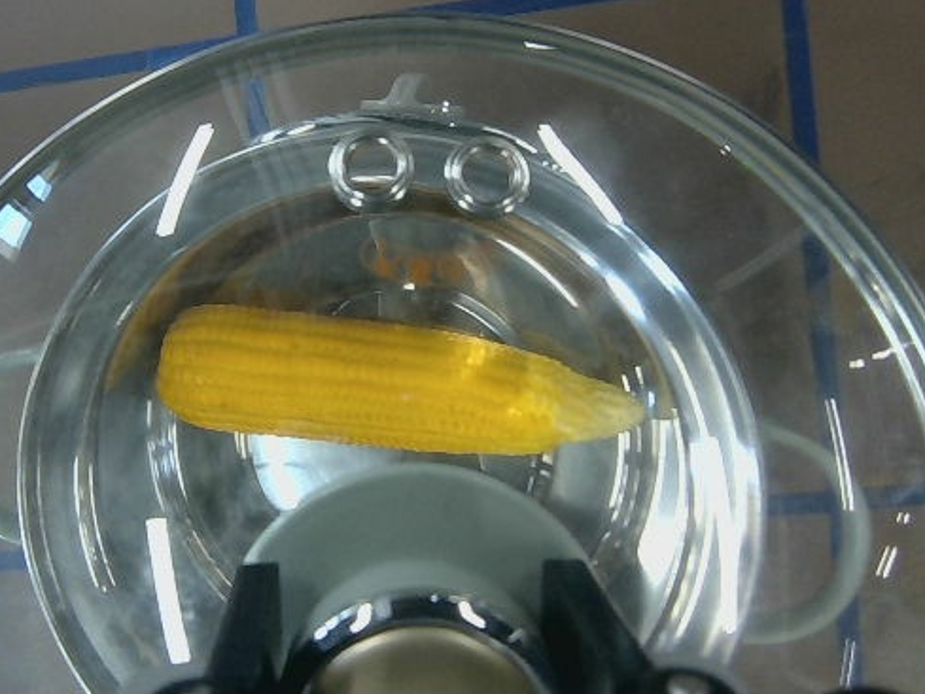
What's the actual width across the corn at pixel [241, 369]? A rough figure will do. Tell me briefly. Roughly 4cm.
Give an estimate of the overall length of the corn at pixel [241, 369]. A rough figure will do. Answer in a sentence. It's about 14cm long.
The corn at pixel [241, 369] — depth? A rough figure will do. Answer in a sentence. I'd say 24cm.
